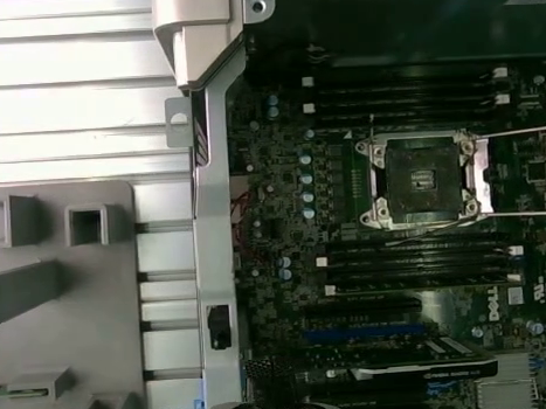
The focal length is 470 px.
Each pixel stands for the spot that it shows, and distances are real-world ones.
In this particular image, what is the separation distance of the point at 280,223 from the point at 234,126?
8.3 cm

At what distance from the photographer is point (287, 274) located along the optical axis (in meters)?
0.352

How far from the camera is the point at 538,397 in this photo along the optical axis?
1.220 ft

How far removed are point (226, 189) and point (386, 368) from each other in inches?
6.33

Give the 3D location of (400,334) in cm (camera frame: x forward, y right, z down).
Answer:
(34.9, 9.3, 9.6)

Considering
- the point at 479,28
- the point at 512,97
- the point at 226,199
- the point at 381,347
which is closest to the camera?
the point at 226,199

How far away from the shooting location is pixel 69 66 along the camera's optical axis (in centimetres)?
36.8

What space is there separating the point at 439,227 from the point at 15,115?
13.79 inches

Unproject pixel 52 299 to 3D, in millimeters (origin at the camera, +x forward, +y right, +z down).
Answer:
(354, -174, 75)

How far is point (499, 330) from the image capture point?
37.3 centimetres

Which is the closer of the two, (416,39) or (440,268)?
(416,39)

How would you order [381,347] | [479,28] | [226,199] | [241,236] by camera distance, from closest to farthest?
[226,199] < [479,28] < [381,347] < [241,236]

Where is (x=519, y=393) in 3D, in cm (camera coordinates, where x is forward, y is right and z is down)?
(36.9, 18.9, 14.5)

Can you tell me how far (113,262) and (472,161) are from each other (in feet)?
0.957

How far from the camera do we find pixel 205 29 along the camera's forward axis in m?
0.210

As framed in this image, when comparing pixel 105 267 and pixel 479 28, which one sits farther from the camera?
pixel 105 267

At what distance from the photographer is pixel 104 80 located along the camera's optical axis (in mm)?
370

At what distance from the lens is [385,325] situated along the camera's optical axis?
364 mm

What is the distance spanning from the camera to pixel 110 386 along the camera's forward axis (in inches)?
14.26

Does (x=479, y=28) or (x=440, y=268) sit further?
(x=440, y=268)

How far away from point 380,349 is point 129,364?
0.194m

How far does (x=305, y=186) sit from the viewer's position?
0.360 m

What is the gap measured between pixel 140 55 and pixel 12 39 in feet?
0.353
